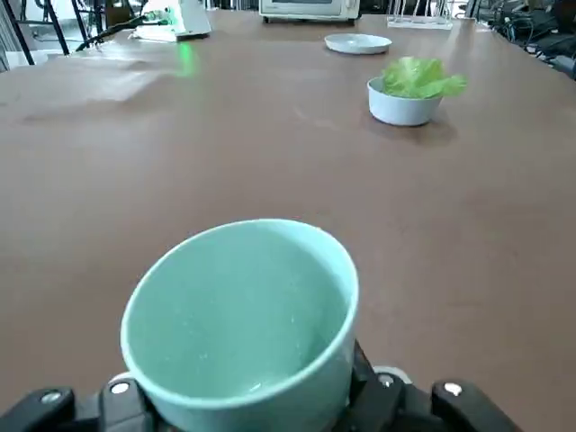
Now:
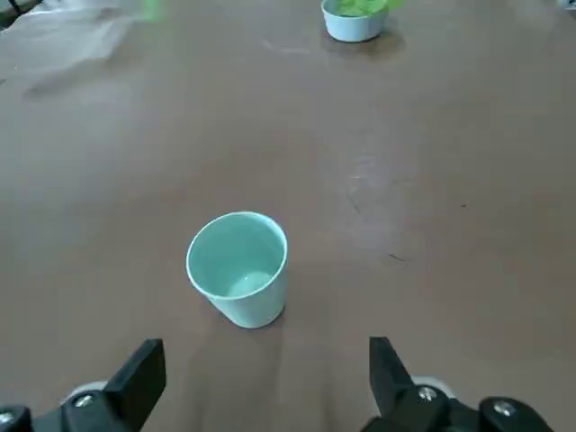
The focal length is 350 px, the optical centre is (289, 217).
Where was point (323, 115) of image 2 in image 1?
[361, 197]
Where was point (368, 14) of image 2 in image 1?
[420, 98]
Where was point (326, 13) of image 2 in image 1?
[371, 91]
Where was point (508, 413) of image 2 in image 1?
on the gripper
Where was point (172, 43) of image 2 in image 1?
[198, 98]
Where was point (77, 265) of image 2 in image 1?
out of view
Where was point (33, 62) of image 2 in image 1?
[47, 95]
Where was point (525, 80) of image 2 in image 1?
out of view
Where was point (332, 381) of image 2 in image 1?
out of view
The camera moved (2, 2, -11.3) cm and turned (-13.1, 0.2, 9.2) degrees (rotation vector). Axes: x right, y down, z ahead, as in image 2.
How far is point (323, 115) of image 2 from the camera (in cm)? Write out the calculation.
In image 1: (361, 197)
Lens distortion: small
Without the rotation = (361, 197) rotated by (13.1, -0.2, -9.2) degrees = (352, 103)
Disparity in x = 352 - 323 = 29 px
Pixels from centre = 352 - 289 = 63 px
Depth = (focal length · move right - pixels from centre · move ahead) / disparity = (350 · 2 - 63 · (-11.3)) / 29 = (700 - (-711.9)) / 29 = 1411.9 / 29 = 48.7 cm
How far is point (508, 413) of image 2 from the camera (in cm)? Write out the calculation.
In image 1: it moves with the camera, so can't triangulate
Estimated depth ≈ 8.6 cm
